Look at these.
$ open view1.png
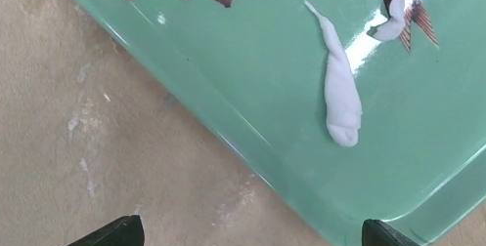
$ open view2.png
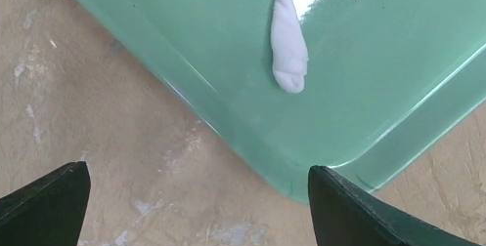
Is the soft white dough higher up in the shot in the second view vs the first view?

yes

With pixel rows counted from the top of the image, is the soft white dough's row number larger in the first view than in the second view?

yes

